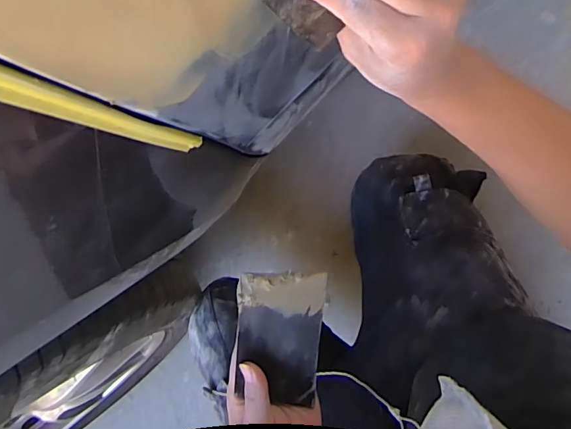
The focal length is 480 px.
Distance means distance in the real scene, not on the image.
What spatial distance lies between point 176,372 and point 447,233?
0.665 metres

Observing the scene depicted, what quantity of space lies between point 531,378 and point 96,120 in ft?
1.620

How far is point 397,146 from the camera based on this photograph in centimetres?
93.2

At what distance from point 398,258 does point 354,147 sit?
338mm

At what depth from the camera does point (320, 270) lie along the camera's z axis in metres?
0.960

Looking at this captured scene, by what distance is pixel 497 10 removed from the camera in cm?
87.1

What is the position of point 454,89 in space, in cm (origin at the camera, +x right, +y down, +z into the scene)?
(12.8, -9.4, 36.0)

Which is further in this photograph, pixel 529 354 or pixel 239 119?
pixel 529 354

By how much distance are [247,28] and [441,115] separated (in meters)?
0.167

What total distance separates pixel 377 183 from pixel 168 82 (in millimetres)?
509

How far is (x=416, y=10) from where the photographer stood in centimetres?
28.5

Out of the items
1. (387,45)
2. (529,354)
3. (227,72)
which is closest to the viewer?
(387,45)

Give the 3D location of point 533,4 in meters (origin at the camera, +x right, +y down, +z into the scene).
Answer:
(0.446, -0.377, 0.862)

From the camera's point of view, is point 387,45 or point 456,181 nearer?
point 387,45

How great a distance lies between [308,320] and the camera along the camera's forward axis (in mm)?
416

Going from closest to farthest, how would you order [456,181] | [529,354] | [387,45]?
1. [387,45]
2. [529,354]
3. [456,181]

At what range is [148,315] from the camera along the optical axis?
1.989ft

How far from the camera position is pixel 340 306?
0.946 meters

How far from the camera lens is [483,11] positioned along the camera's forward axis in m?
0.879

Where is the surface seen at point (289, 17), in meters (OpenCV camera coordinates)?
(0.002, -0.121, 0.293)

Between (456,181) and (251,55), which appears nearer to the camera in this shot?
(251,55)

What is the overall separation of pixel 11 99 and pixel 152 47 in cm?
7.9

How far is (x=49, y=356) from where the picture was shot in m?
0.488
